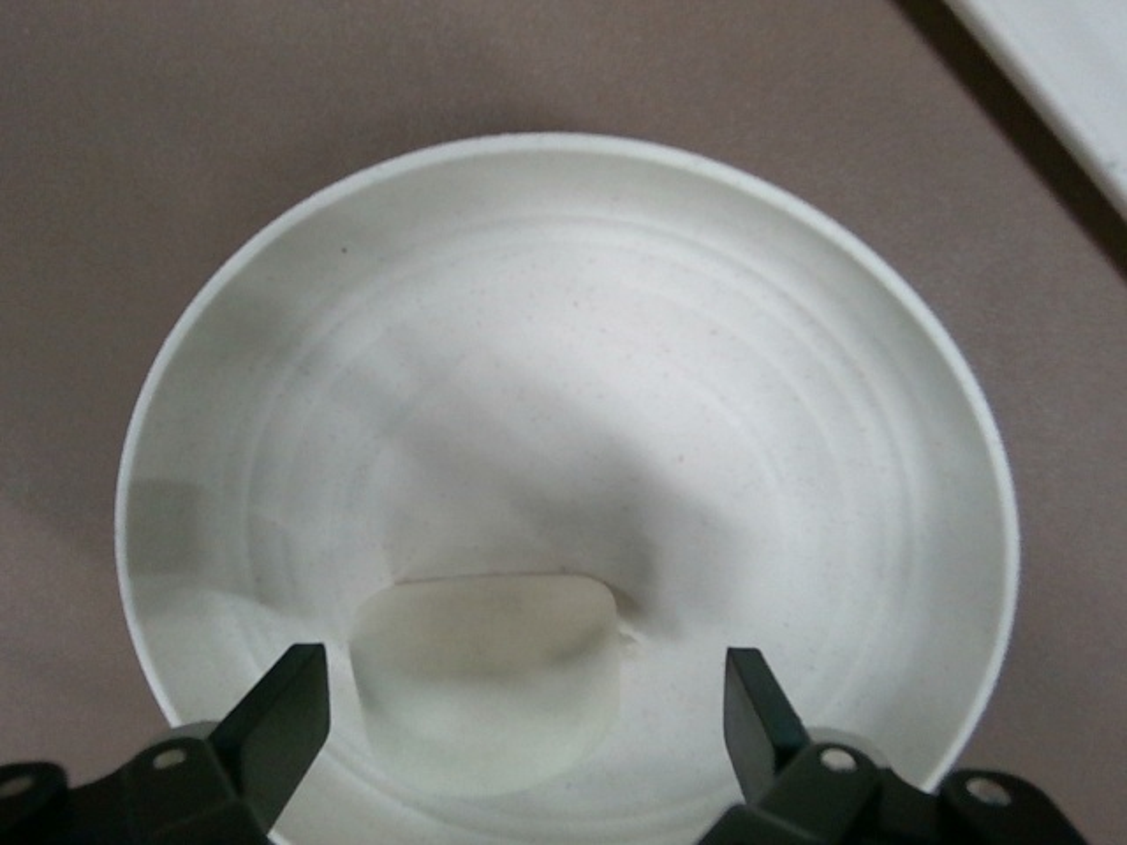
How distant is the pale bun at [490, 678] from the plate at [580, 335]?
About 82 millimeters, straight-line.
Measure the width of the pale bun from the image.
Best guess: 62 millimeters.
Depth estimate for the pale bun, please.
Roughly 157 millimeters from the viewpoint.
